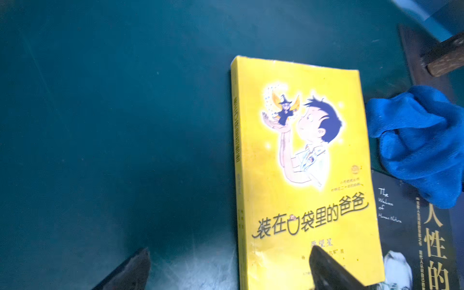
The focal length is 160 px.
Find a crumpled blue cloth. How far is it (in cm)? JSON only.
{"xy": [416, 143], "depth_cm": 19.3}
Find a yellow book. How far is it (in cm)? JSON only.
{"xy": [301, 163], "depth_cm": 14.8}
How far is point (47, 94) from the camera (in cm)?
11.5
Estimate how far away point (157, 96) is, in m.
0.14
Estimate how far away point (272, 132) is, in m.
0.14
